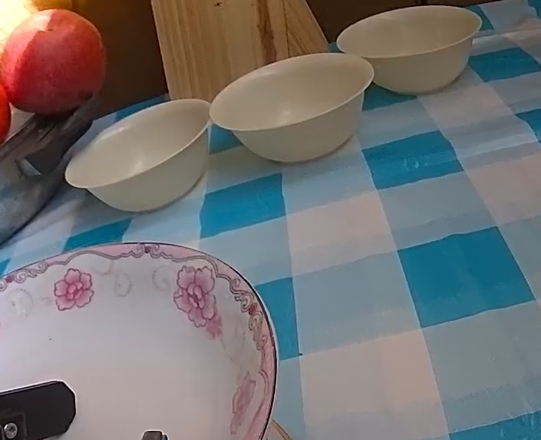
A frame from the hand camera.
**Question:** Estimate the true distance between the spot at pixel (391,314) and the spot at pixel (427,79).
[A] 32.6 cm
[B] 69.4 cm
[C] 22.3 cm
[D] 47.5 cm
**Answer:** [C] 22.3 cm

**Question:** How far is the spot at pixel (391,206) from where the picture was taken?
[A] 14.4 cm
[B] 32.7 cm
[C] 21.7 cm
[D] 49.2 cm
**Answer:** [B] 32.7 cm

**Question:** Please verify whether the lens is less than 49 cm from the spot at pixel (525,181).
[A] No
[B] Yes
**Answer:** [B] Yes

